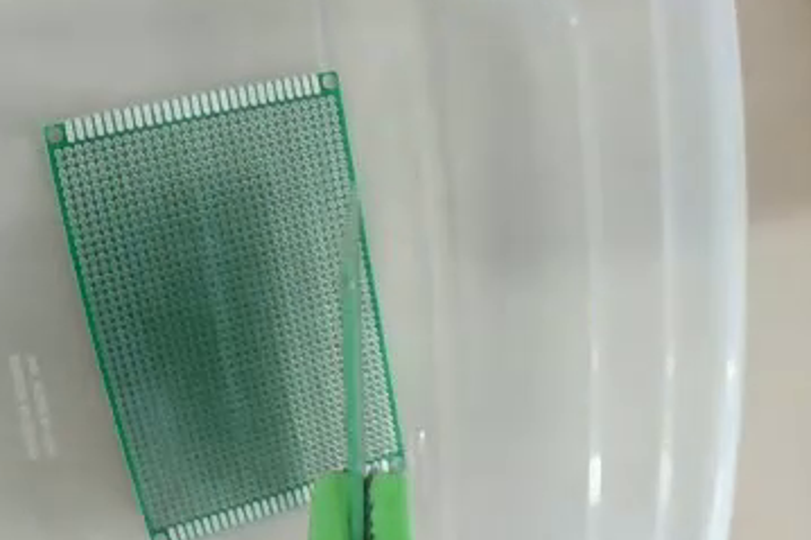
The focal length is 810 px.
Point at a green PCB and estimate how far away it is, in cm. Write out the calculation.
Pixel: (208, 204)
Opposite edges: (94, 337), (373, 281)
Apparent span = sqrt((373 - 94)^2 + (337 - 281)^2) = 285 px
True span ≈ 7.9 cm
Distance = focal length * true span / apparent span = 810 * 7.9 / 285 = 22.5 cm
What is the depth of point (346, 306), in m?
0.227
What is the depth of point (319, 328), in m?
0.227
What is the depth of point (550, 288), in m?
0.258
